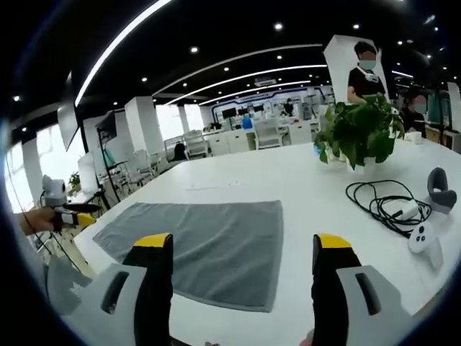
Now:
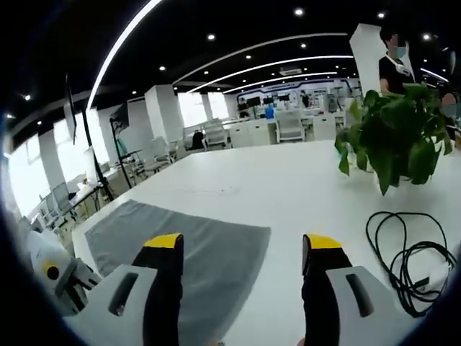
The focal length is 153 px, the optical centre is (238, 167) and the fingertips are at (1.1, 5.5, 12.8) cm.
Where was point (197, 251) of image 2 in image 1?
[223, 231]
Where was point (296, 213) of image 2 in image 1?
[295, 190]
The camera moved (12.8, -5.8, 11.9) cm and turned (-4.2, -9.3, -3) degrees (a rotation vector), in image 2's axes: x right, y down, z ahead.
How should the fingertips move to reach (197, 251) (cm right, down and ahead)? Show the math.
Same point in image 1: (223, 231)
Lens distortion: too large to triangulate
Depth by eye ~ 29.2 cm
Right of the camera ~ -9.3 cm
Down from the camera ~ 18.7 cm
From the fingertips = (right, down, depth) - fingertips = (-9.3, 18.7, 29.2) - (1.1, 5.5, 12.8) = (-10.4, 13.2, 16.4) cm
If I closed now, would that point be between the fingertips? no
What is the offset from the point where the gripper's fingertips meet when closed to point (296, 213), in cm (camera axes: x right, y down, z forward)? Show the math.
Same point in image 1: (295, 190)
Lens distortion: too large to triangulate
Depth by eye ~ 34.8 cm
Right of the camera ~ 14.3 cm
Down from the camera ~ 11.3 cm
From the fingertips = (right, down, depth) - fingertips = (14.3, 11.3, 34.8) - (1.1, 5.5, 12.8) = (13.2, 5.8, 22.0) cm
If I closed now, would that point be between the fingertips? no
